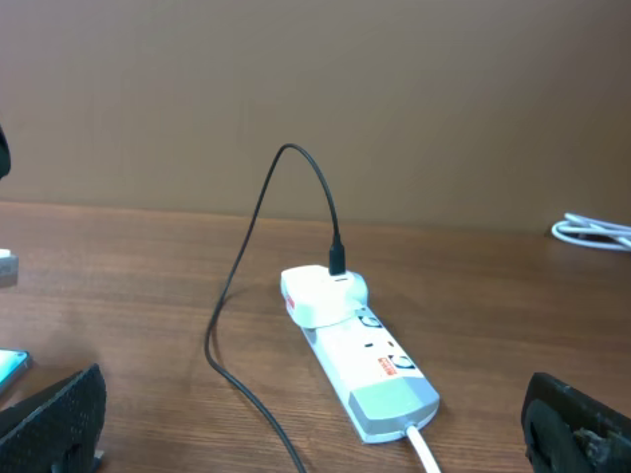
Estimate depth: point [580, 114]. I need it in centimeters.
55.8
distance from camera to point [375, 87] (centimeters)?
55.9
How far back from the lens is point [81, 165] (centimeters)?
63.3
Depth to point [235, 275], please. I need it in centimeters.
49.4
In this picture, how far from the camera is point [434, 174] (centimeters)?
60.5
Any idea how far point [235, 275] is from point [580, 114] (centimeters)?
48.3
